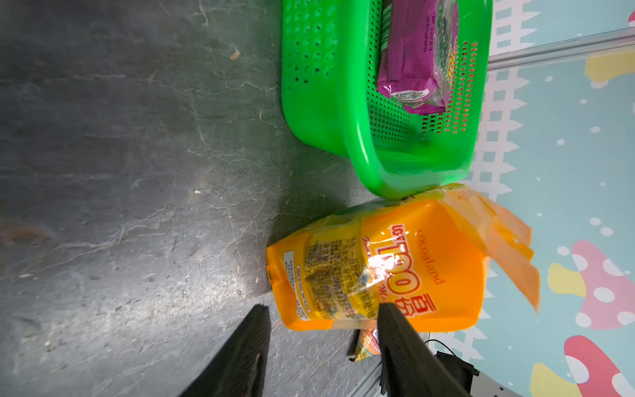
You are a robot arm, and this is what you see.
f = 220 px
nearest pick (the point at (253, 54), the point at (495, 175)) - the point at (253, 54)
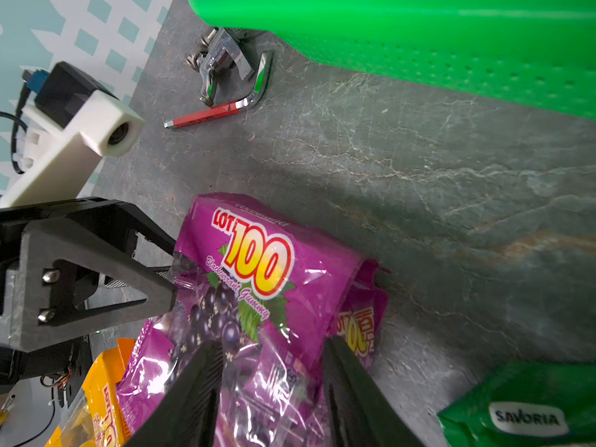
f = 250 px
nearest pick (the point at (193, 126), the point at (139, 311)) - the point at (139, 311)
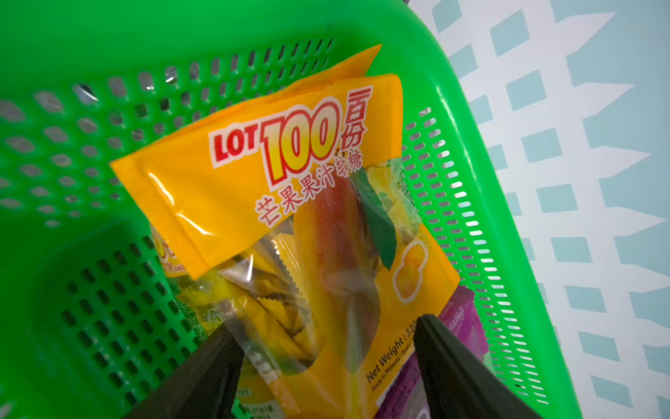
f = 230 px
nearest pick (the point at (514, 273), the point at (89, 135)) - the point at (89, 135)
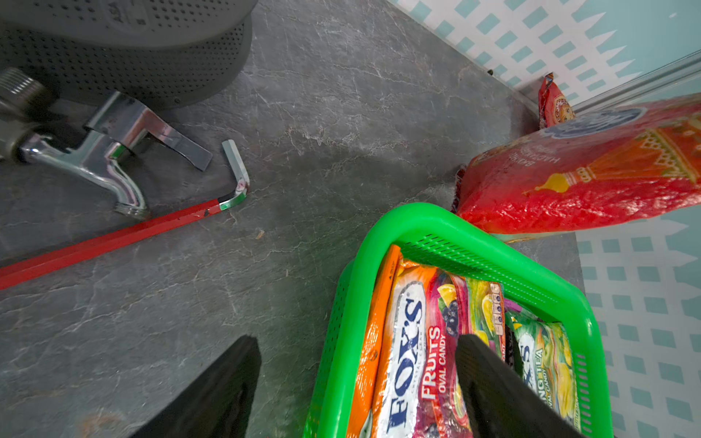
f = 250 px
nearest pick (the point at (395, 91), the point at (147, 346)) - the point at (147, 346)
